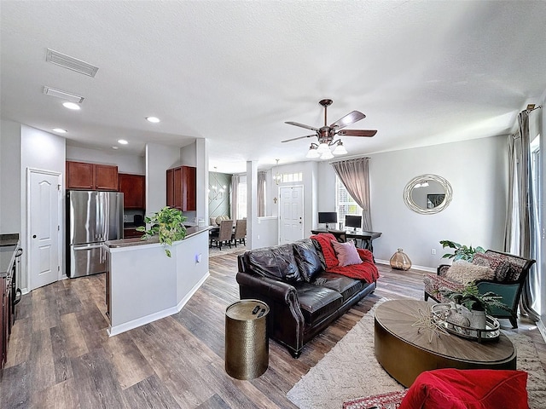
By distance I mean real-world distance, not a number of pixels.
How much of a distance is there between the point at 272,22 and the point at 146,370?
2974 mm

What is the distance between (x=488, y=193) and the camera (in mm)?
4395

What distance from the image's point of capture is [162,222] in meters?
2.89

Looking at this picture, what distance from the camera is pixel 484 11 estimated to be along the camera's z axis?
1525 millimetres

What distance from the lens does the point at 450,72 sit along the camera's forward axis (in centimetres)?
220

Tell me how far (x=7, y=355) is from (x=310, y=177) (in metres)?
6.31

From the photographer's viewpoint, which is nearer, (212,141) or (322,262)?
(322,262)

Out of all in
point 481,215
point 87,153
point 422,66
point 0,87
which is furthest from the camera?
point 87,153

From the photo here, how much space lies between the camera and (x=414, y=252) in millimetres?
5211

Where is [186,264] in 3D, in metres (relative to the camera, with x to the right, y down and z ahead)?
(-1.31, 0.91, 3.50)

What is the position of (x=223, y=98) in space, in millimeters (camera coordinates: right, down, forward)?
(-593, -1262, 2736)

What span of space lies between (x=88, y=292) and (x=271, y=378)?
3.51 meters

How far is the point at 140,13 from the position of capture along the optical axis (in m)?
1.52

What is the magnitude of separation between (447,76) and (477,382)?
262 centimetres

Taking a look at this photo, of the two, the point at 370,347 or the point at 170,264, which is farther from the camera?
the point at 170,264

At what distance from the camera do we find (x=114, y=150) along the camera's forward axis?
5.49 meters

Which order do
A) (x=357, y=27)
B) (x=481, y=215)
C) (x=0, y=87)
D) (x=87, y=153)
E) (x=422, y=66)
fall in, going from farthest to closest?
(x=87, y=153) → (x=481, y=215) → (x=0, y=87) → (x=422, y=66) → (x=357, y=27)

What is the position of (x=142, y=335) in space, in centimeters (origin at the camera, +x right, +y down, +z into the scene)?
(-146, 146, 257)

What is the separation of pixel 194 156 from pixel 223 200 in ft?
15.8

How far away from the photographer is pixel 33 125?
12.4ft

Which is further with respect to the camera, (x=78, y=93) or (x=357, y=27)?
(x=78, y=93)

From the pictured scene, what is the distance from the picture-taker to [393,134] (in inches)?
164

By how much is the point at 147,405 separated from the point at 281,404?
3.21 ft
